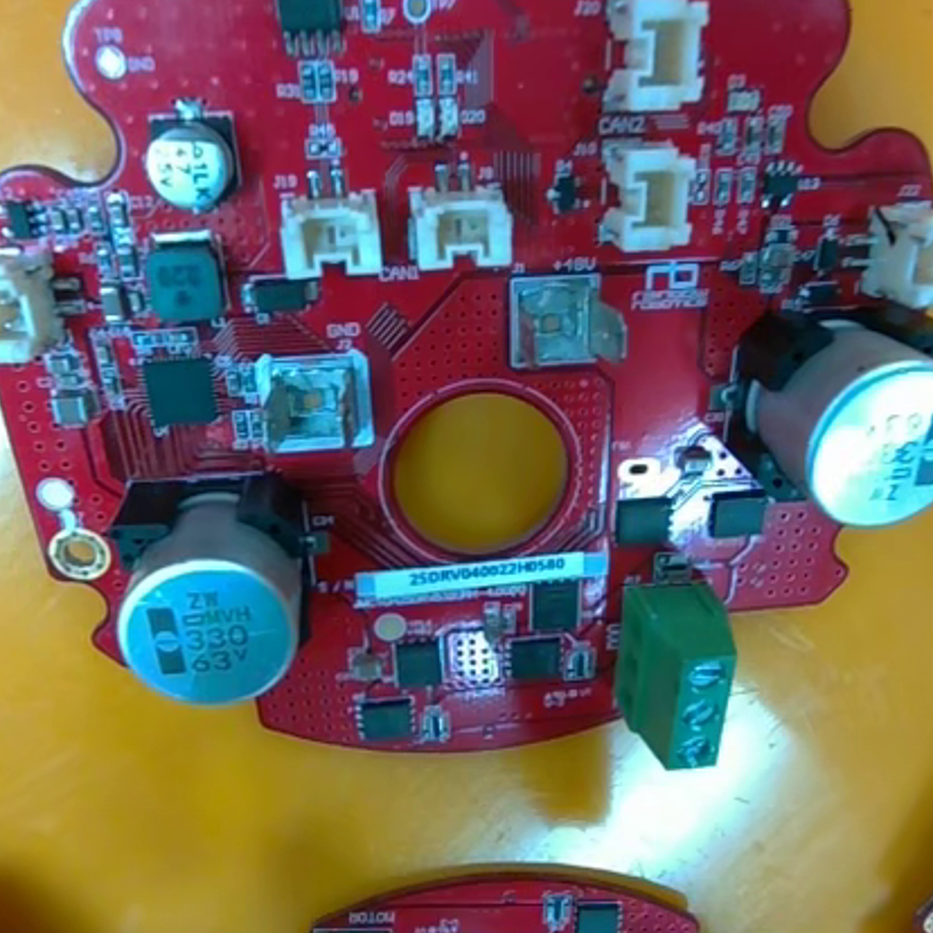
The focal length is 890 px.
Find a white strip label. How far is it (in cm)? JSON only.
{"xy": [442, 580], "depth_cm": 9.8}
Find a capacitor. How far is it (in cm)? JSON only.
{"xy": [864, 431], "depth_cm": 7.6}
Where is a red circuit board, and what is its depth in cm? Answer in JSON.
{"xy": [532, 50], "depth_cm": 7.3}
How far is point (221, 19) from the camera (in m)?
0.070
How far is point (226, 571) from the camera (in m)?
0.076
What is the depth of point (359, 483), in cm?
9.1
